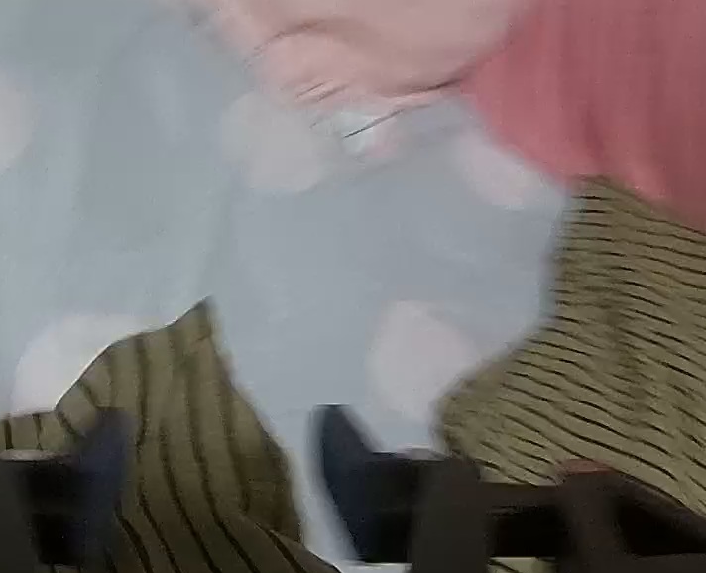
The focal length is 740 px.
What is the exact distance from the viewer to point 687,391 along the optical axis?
441 millimetres

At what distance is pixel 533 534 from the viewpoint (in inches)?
3.67

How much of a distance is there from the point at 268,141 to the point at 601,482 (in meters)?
0.336

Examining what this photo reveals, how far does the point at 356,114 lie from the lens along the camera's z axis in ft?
1.457

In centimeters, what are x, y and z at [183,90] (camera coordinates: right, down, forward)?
(-9.1, -10.7, 38.9)

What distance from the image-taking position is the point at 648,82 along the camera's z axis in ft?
1.622

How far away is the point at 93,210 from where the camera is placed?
1.076 feet

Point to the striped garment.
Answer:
(201, 539)

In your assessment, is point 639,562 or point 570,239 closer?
point 639,562

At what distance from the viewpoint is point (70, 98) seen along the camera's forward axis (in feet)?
1.145

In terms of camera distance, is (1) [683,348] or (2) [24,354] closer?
(2) [24,354]

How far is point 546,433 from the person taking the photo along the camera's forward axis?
1.284 feet

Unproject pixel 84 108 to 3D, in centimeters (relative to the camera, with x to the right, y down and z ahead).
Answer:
(-13.4, -9.0, 35.1)

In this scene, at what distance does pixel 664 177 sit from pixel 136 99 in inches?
14.71

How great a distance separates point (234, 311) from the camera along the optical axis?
0.352m

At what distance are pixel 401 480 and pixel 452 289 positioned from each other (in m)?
0.332

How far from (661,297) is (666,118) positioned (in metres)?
0.128

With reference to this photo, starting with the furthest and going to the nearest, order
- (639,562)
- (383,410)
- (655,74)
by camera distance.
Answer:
1. (655,74)
2. (383,410)
3. (639,562)
